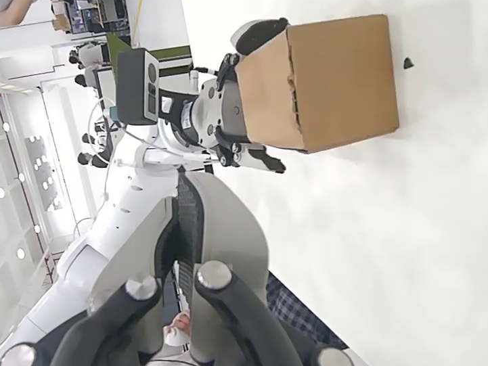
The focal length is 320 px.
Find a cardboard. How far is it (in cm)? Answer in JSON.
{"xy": [319, 88], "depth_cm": 21.8}
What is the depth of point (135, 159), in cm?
45.5
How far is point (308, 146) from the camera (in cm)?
22.2
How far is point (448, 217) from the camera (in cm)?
21.4
